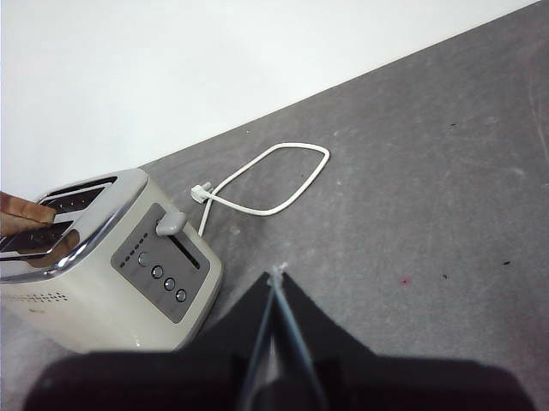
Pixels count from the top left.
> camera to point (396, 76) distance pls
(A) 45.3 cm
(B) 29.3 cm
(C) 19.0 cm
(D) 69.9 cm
D
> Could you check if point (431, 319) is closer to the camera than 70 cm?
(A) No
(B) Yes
B
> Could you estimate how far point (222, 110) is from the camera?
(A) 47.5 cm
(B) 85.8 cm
B
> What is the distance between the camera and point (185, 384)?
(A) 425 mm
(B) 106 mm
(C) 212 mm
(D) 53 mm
D
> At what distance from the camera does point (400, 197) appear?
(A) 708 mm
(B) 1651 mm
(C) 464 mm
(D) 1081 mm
C
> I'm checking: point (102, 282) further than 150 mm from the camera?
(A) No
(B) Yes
B
